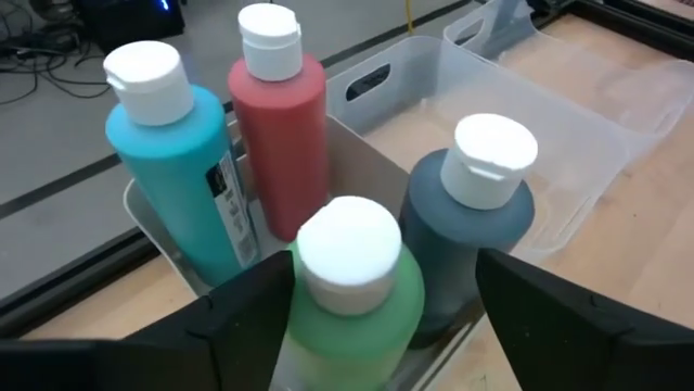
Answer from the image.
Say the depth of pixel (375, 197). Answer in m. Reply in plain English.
The estimated depth of pixel (375, 197) from the camera is 0.256 m.
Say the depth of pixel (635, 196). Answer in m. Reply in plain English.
The estimated depth of pixel (635, 196) from the camera is 0.322 m.
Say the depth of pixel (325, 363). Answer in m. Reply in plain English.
The estimated depth of pixel (325, 363) from the camera is 0.105 m.
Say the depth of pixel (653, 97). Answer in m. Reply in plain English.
The estimated depth of pixel (653, 97) from the camera is 0.412 m.
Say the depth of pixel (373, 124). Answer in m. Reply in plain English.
The estimated depth of pixel (373, 124) from the camera is 0.348 m.
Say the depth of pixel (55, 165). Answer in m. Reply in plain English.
The estimated depth of pixel (55, 165) from the camera is 1.420 m.
